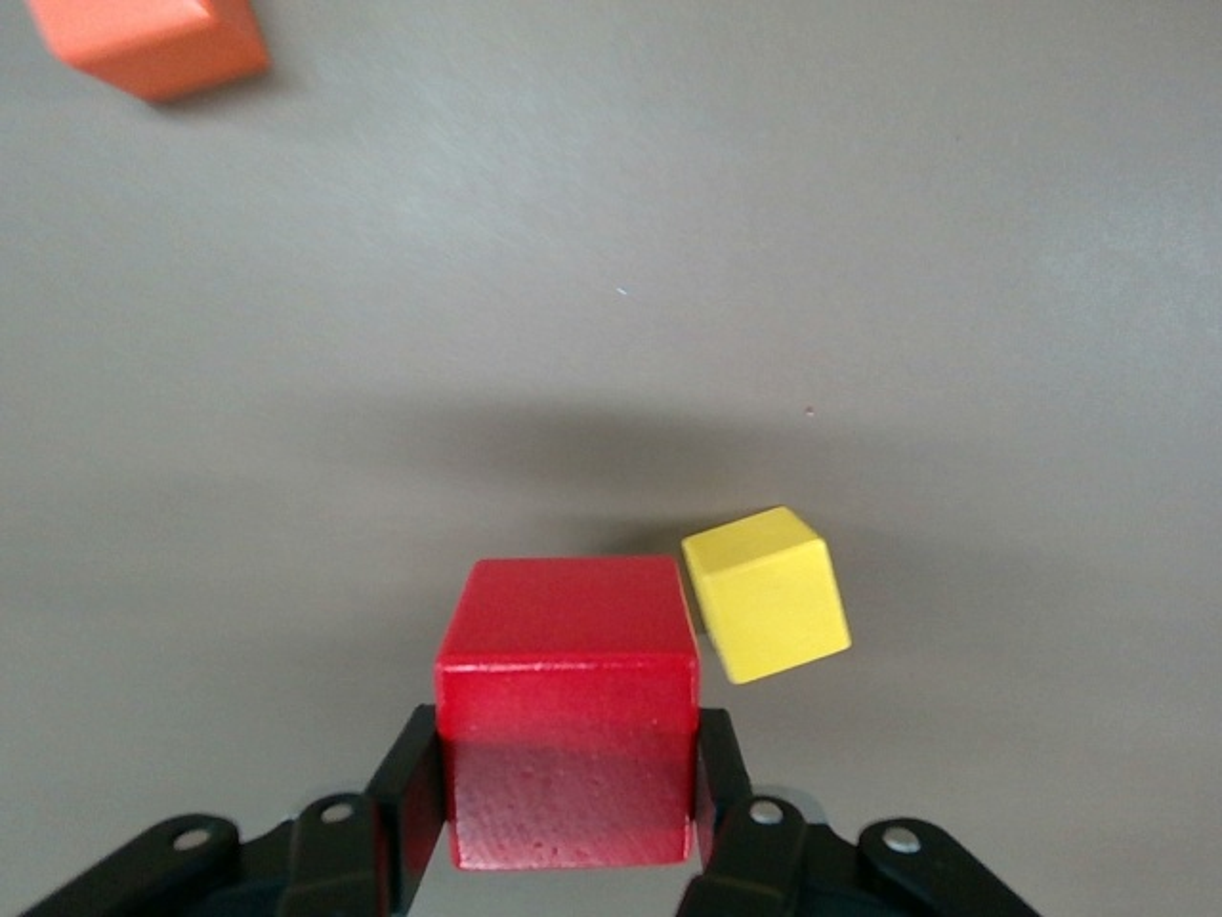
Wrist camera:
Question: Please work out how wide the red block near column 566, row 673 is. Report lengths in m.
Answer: around 0.050 meters

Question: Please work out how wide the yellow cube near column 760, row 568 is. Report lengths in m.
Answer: around 0.053 meters

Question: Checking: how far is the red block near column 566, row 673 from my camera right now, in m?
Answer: around 0.140 meters

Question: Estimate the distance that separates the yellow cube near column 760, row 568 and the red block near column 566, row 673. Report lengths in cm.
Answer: around 15.8 centimeters

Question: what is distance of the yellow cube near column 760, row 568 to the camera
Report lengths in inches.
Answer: around 11.2 inches

